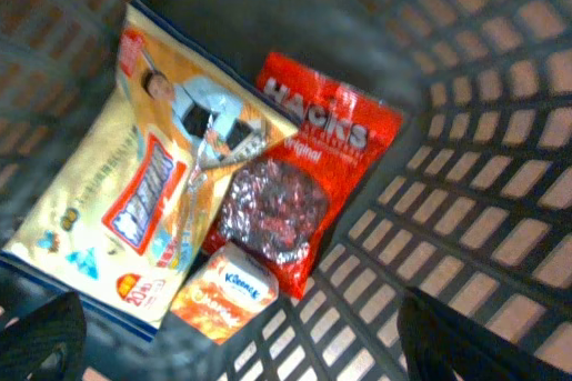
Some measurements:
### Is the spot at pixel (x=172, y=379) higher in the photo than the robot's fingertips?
No.

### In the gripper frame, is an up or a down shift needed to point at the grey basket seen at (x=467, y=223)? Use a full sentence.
To aim directly at the grey basket seen at (x=467, y=223), the end effector must shift, in its own frame, down.

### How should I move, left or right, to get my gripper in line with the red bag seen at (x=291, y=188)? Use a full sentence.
In the photo, the red bag is found to the right of the gripper.

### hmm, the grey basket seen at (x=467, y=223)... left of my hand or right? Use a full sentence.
The lateral correction needed for the grey basket is to the right.

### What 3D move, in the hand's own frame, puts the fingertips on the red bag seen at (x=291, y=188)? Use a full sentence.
Using the gripper's own axes, the move from the fingertips to the red bag seen at (x=291, y=188) is 36 mm to the right, 51 mm down and 169 mm forward.

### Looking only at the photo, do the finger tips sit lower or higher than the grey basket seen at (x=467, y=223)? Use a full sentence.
In the photo, the finger tips appear lower than the grey basket seen at (x=467, y=223).

